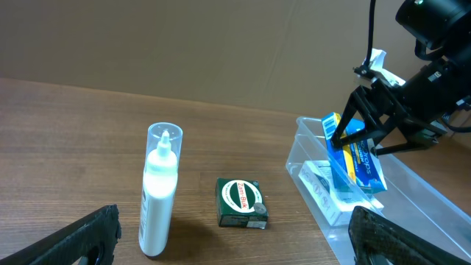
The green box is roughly 0.06 m across.
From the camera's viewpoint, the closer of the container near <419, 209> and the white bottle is the white bottle.
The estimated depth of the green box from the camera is 0.30 m.
